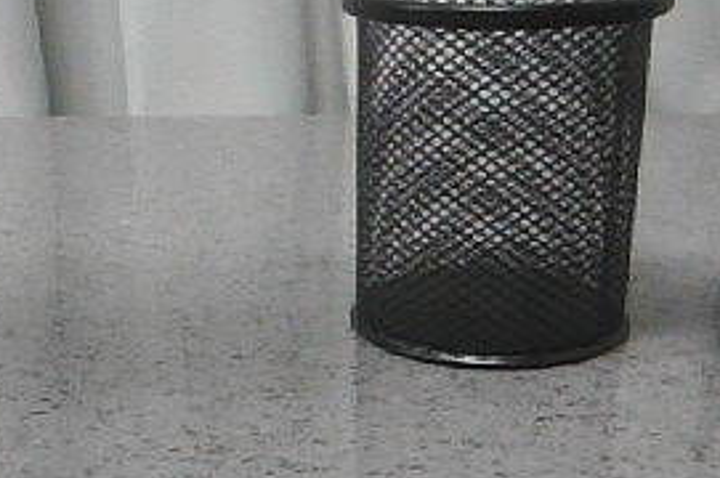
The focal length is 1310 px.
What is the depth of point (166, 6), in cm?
65.3
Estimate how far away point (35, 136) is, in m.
0.682
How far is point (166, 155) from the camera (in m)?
0.682
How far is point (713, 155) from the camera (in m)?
0.721
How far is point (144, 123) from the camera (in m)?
0.677
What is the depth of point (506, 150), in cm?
33.4
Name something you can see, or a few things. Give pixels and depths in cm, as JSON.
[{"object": "black wire mesh bucket", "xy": [500, 120], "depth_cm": 33.2}]
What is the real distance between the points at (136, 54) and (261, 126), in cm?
7.3
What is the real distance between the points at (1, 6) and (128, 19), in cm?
6.3
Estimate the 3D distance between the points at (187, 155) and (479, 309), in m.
0.366
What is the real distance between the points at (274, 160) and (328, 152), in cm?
6.4
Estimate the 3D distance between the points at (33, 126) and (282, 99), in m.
0.131
